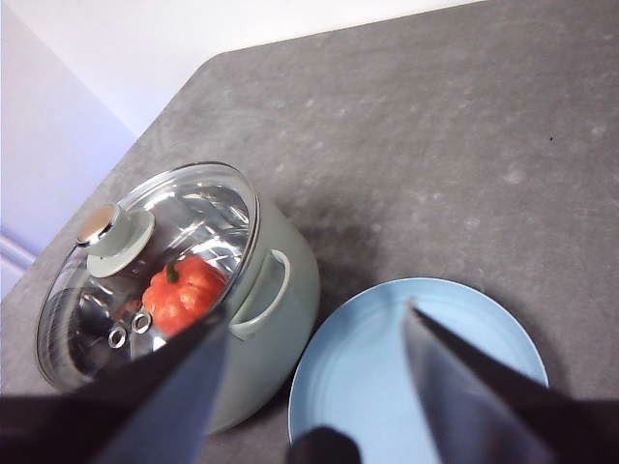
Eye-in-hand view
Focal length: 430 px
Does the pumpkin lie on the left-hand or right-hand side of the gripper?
Left

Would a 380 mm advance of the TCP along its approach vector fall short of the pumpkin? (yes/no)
No

